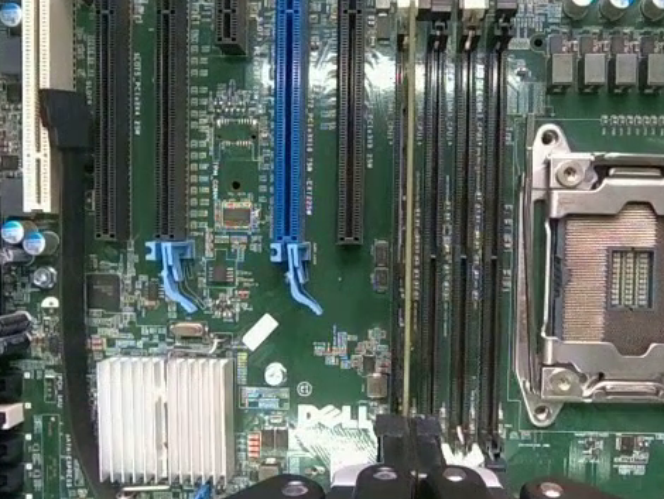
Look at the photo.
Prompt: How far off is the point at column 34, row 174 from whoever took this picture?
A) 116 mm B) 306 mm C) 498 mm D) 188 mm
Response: D) 188 mm

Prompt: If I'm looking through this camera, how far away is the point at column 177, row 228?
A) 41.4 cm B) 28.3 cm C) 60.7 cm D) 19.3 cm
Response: D) 19.3 cm

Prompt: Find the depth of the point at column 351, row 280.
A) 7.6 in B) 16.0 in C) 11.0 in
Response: A) 7.6 in

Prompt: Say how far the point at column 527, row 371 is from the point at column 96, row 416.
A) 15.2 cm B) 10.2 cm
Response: A) 15.2 cm

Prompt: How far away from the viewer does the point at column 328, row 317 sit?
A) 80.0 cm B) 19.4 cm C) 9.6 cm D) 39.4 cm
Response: B) 19.4 cm

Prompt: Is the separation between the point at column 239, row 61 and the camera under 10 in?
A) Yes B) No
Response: A) Yes

